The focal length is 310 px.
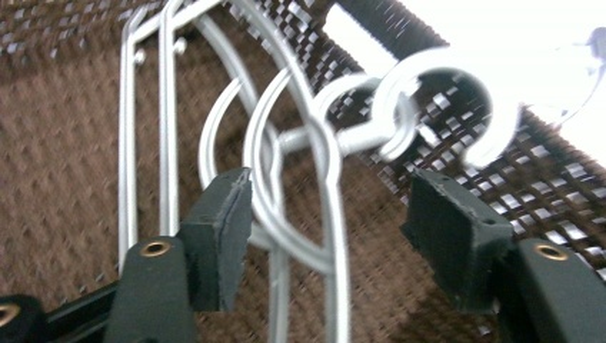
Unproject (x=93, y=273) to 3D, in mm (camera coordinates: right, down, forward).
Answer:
(-125, 61, 183)

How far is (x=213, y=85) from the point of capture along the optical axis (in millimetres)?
258

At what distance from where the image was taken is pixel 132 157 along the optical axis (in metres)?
0.216

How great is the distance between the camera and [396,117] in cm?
18.3

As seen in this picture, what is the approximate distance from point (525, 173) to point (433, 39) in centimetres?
8.5

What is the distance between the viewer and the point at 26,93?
223mm

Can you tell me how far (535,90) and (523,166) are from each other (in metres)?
0.263

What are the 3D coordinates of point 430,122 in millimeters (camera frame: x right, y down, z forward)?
(79, -31, 191)

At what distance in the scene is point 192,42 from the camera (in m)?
0.273

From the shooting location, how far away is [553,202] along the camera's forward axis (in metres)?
0.158

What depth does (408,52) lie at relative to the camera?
0.577 feet

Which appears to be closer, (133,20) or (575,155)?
(575,155)

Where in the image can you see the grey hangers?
(286, 165)

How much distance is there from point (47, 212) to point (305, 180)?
167 millimetres

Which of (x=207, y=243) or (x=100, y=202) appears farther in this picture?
(x=100, y=202)

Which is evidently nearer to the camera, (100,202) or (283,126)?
(100,202)

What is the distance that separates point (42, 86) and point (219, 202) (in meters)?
0.240

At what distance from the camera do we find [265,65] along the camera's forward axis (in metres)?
0.276
